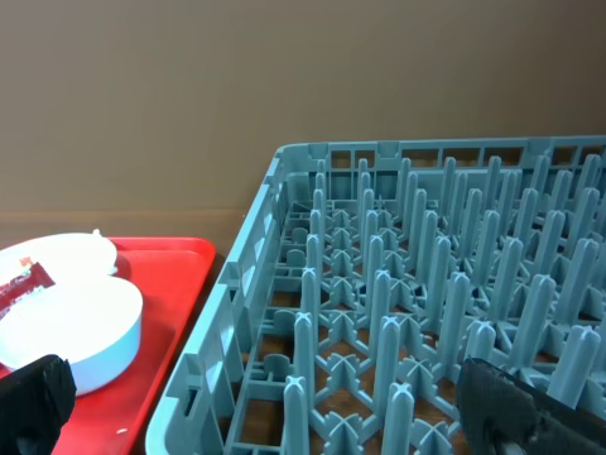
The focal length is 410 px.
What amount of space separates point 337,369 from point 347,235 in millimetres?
205

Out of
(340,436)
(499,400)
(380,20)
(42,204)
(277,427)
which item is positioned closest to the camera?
(499,400)

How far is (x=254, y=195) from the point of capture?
0.62 metres

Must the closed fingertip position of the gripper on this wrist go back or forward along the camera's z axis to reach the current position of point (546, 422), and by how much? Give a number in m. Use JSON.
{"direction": "back", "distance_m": 0.024}

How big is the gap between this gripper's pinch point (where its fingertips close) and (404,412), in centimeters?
14.1

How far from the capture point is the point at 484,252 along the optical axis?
0.40m

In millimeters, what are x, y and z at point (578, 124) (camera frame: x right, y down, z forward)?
(354, -133, 562)

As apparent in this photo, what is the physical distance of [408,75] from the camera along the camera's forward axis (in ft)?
1.77

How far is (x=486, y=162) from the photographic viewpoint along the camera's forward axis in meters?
0.57

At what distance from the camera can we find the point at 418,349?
0.35 m

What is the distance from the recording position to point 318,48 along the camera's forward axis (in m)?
0.53

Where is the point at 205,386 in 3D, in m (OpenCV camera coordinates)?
(-0.055, 0.089, 0.226)

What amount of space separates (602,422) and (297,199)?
397 mm

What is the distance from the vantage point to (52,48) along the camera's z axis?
0.53m

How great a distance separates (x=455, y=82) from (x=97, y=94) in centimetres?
48.7

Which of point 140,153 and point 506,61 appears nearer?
point 506,61

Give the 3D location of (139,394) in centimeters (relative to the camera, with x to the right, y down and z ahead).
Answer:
(-12.9, 13.2, 31.1)

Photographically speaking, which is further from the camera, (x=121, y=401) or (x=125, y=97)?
(x=125, y=97)

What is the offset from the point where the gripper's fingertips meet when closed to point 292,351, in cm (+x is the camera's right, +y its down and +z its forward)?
(0.0, 7.2, 25.8)

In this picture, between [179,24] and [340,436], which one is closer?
[340,436]

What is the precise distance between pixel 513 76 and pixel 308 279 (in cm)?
38.8

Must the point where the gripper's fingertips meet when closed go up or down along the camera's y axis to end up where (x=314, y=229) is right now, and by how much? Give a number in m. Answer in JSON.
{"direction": "up", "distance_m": 0.032}

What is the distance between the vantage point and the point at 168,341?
0.37 metres

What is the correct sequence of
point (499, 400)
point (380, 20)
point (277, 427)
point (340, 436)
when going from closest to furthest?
point (499, 400) → point (340, 436) → point (277, 427) → point (380, 20)

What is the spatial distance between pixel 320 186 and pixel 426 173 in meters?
0.14

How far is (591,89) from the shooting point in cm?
54.2

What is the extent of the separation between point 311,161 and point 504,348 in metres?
0.34
